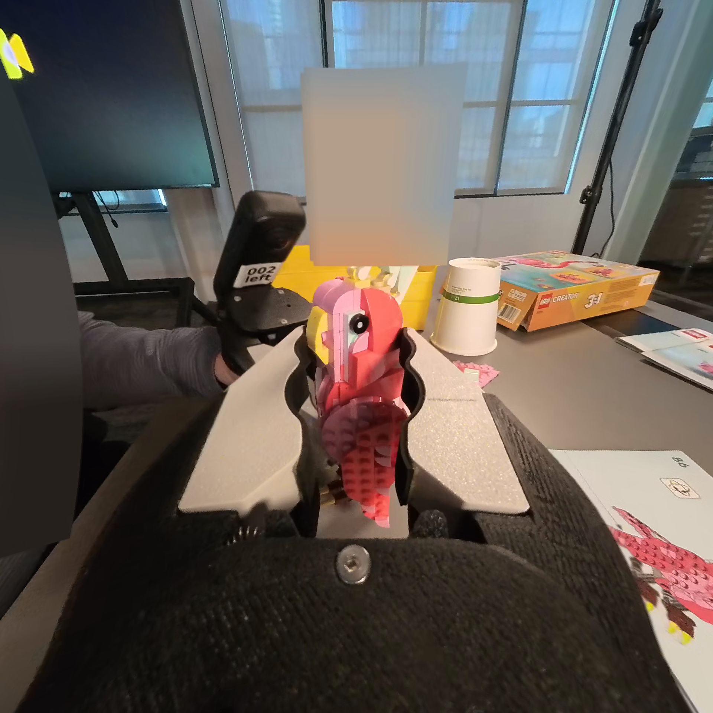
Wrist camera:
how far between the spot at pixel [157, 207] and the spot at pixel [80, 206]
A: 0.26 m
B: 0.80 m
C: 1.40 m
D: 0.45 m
C
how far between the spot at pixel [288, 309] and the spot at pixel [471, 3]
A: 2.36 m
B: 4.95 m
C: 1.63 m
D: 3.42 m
D
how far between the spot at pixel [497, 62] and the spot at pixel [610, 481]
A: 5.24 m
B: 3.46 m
B
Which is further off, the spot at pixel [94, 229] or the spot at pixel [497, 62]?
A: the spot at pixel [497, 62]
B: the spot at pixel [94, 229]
A
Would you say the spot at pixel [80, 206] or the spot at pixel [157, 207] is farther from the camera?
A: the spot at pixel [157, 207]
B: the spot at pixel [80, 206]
A
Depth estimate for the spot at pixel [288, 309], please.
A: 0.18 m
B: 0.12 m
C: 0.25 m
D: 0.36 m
C
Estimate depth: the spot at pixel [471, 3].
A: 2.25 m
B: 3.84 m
A
